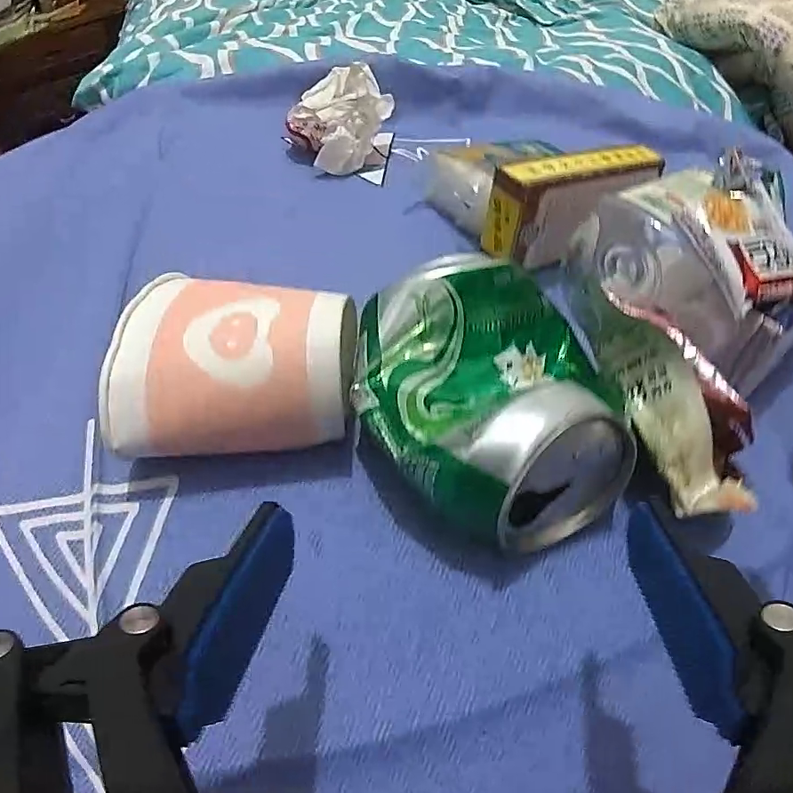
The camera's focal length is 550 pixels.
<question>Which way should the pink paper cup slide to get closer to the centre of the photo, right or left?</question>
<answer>right</answer>
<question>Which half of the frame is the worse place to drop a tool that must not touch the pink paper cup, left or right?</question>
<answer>left</answer>
